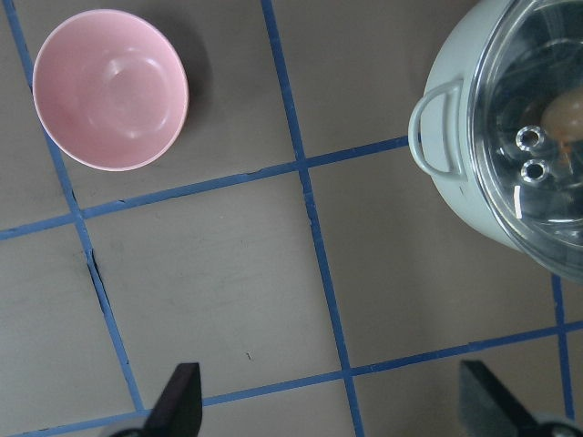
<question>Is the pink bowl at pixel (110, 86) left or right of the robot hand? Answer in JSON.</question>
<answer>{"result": "left"}</answer>
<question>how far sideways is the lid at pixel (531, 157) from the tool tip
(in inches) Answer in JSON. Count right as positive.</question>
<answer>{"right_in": 8.0}</answer>
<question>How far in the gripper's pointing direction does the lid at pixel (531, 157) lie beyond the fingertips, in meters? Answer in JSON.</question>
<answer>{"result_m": 0.230}</answer>
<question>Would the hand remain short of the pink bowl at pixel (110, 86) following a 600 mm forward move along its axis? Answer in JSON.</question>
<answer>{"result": false}</answer>
